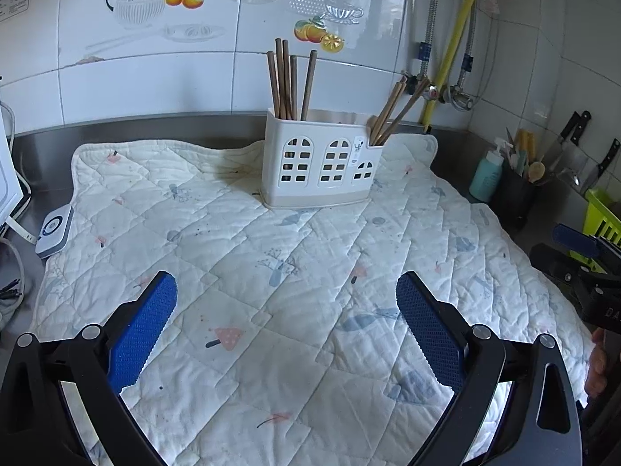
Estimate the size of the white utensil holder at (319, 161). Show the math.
Physical size ≈ 15.6 cm
Opposite edges: (319, 206), (325, 111)
Size in the image = sqrt((325 - 319)^2 + (206 - 111)^2) = 95 px
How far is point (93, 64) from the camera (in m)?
0.341
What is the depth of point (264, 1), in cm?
37.5
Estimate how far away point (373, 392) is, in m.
0.194
